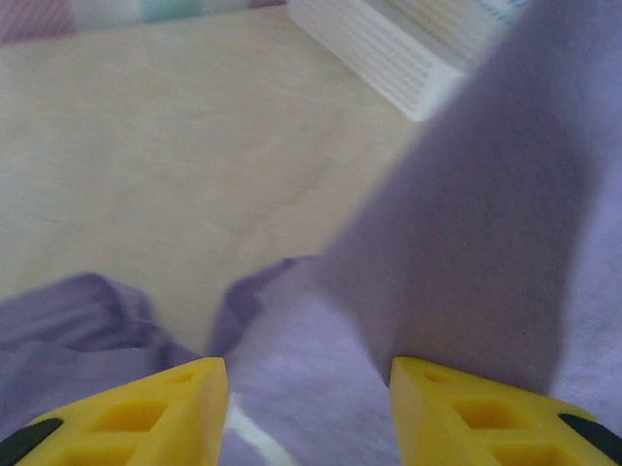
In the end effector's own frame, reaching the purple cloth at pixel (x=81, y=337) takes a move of 0.163 meters left, 0.115 meters down and 0.146 meters forward.
